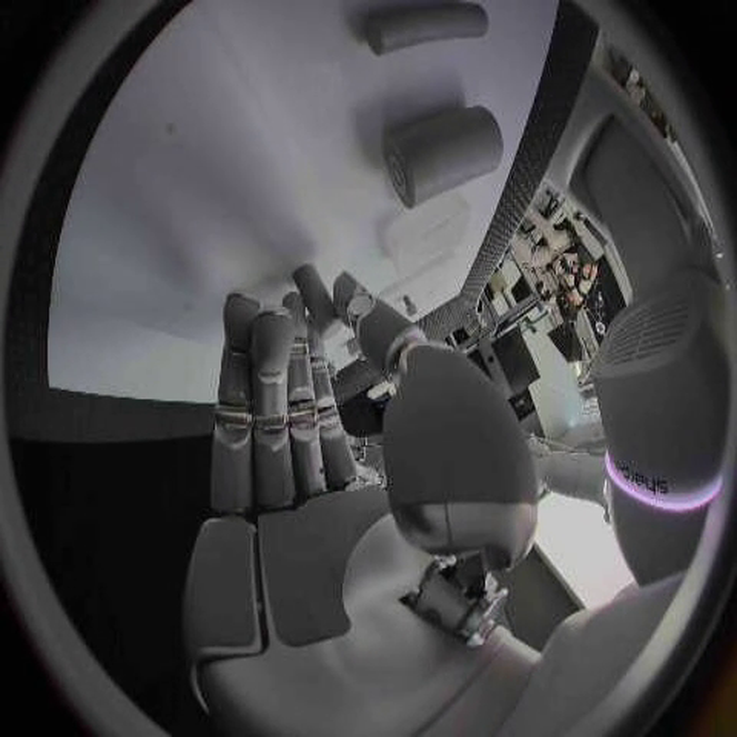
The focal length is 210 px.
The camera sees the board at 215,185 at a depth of 60 mm.
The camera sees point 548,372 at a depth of 2507 mm.
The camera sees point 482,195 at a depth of 142 mm.
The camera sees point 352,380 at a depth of 490 mm.
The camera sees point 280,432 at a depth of 81 mm.
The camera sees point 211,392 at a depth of 190 mm.
